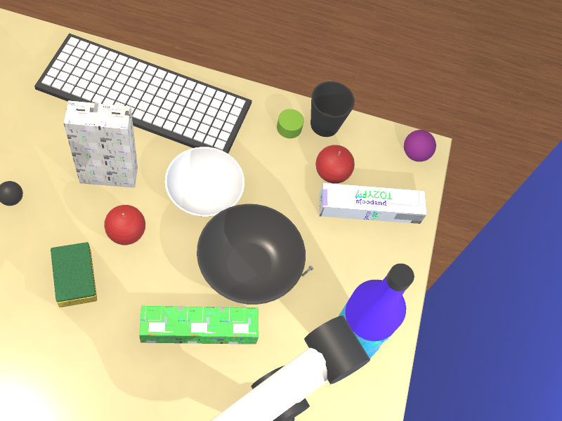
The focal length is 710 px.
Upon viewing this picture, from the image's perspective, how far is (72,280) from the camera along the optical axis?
1.077 meters

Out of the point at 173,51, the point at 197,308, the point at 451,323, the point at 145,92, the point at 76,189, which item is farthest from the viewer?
the point at 173,51

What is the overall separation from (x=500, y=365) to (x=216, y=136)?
63.4cm

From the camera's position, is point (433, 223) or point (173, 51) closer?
point (433, 223)

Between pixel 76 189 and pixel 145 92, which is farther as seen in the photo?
pixel 145 92

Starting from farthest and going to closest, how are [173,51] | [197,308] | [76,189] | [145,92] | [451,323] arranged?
1. [173,51]
2. [451,323]
3. [145,92]
4. [76,189]
5. [197,308]

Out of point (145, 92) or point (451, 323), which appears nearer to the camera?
point (145, 92)

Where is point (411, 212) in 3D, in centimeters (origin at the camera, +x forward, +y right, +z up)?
(119.4, 21.8, -0.3)

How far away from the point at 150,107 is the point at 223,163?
0.166 m

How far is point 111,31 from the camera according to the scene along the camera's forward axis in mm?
2486

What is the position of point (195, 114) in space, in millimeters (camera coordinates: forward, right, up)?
(1253, -150, 168)

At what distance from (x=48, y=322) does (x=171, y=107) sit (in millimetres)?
424

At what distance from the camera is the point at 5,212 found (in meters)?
1.146

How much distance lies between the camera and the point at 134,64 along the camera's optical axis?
128.5 cm

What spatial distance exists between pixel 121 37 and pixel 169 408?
68.34 inches

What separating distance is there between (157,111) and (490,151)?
5.029 feet

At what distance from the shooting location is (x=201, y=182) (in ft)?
3.968

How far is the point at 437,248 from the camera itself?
89.18 inches

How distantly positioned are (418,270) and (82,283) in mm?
541

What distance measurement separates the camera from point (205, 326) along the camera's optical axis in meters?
1.061

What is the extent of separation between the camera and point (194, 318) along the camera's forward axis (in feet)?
3.493

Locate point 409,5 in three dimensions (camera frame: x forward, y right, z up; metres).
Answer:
(2.711, 0.487, 0.778)

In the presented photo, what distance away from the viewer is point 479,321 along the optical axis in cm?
142.6
